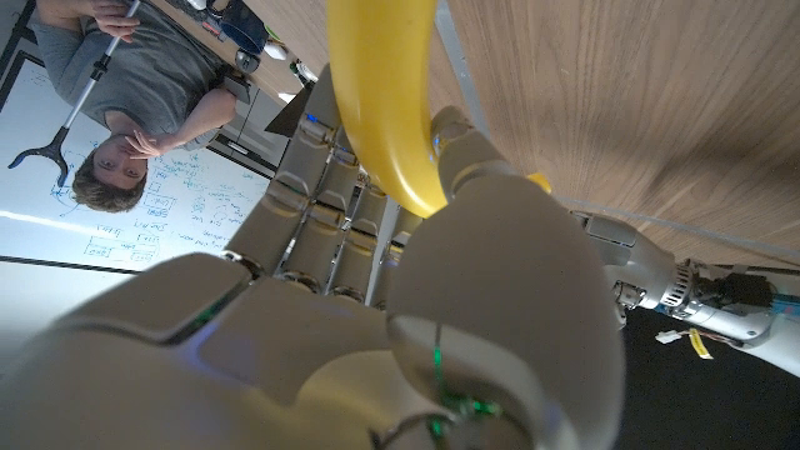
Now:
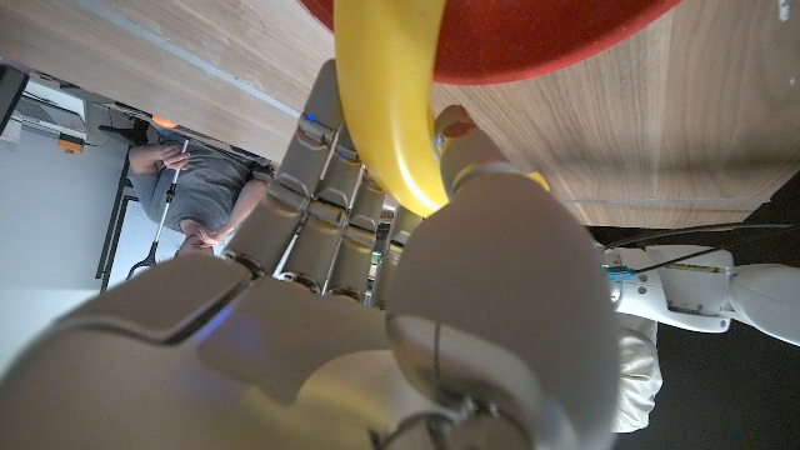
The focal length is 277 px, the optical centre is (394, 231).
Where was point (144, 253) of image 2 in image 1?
[44, 138]
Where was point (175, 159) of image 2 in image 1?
[115, 21]
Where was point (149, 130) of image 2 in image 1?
out of view
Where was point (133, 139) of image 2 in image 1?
out of view
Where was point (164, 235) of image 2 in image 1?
[79, 123]
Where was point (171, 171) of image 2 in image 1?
[106, 37]
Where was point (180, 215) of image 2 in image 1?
[108, 103]
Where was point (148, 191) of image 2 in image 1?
[61, 55]
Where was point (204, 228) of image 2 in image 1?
[141, 130]
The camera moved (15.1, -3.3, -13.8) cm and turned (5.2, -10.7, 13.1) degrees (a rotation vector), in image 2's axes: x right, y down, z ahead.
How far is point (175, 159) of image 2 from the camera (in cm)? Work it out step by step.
Match in image 1: (115, 21)
Lens distortion: small, but non-square pixels can throw off triangulation
Depth ≈ 115.0 cm
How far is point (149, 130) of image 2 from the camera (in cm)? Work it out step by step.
Match in image 1: out of view, so can't triangulate
Depth ≈ 134.4 cm
